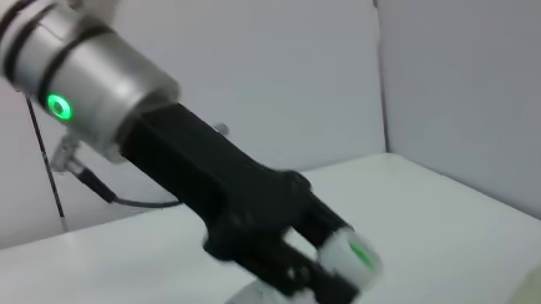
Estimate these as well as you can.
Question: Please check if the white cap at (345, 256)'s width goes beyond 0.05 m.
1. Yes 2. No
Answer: 2. No

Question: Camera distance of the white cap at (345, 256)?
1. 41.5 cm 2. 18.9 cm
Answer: 1. 41.5 cm

